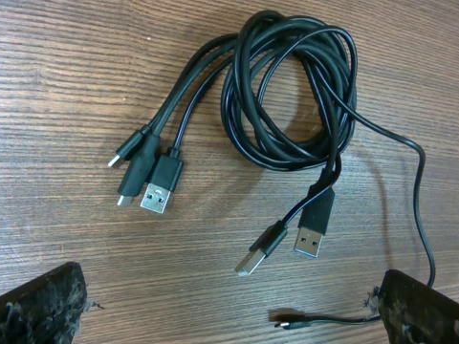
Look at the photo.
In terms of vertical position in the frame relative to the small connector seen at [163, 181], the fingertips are further down.
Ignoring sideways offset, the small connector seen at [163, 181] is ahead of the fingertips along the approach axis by 0.070 m.
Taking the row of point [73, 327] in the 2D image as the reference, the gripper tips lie above it.
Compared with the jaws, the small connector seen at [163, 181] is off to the left.
